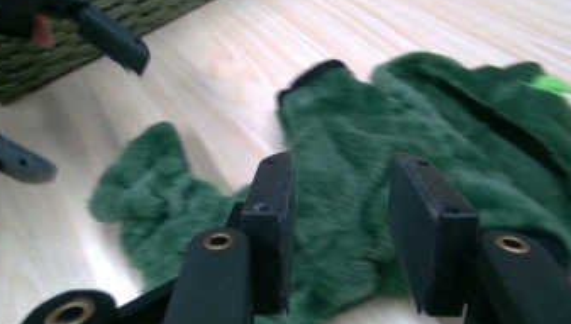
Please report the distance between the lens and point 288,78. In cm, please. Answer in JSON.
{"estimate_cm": 27.1}
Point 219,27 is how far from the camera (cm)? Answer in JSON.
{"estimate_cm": 31.9}
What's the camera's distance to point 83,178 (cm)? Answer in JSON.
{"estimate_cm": 25.3}
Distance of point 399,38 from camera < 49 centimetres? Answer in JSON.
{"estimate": true}
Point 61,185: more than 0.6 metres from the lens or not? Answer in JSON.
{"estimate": false}
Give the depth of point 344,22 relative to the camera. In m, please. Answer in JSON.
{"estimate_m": 0.295}
